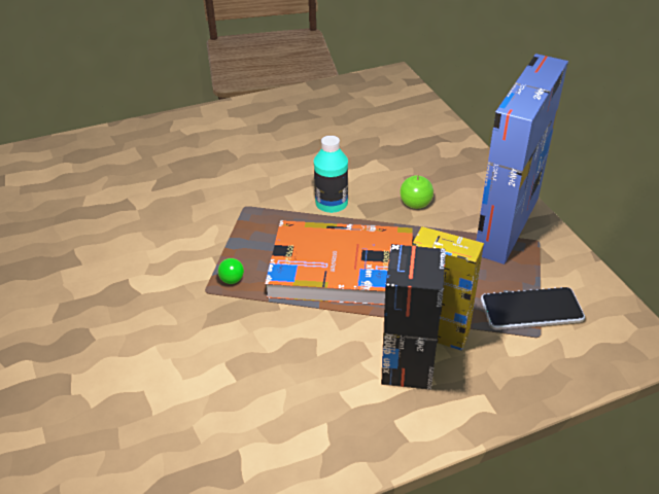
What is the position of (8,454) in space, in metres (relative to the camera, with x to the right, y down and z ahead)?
(-0.410, 0.266, 0.954)

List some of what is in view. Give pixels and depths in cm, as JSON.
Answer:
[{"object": "box", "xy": [412, 315], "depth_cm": 91.8}, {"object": "phone", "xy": [531, 308], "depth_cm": 110.9}, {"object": "bottle", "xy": [331, 176], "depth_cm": 125.1}]

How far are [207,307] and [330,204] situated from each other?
11.64 inches

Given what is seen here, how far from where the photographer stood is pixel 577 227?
2639 mm

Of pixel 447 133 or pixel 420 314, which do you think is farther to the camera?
pixel 447 133

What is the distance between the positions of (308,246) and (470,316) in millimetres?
296

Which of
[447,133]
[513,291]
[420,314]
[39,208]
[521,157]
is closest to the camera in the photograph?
[420,314]

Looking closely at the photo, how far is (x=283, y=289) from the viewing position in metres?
1.13

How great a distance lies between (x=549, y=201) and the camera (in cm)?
275.7

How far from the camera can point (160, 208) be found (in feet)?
4.34

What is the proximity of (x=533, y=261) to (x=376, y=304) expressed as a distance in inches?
11.01

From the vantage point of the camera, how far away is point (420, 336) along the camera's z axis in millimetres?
941

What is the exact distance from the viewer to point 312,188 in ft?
4.46

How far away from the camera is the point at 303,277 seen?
1136 millimetres

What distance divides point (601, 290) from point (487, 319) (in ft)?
0.66

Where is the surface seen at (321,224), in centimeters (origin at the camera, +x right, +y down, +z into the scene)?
(-1.3, -3.7, 122.9)

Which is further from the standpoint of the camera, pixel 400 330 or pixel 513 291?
pixel 513 291

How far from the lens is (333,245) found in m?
1.19
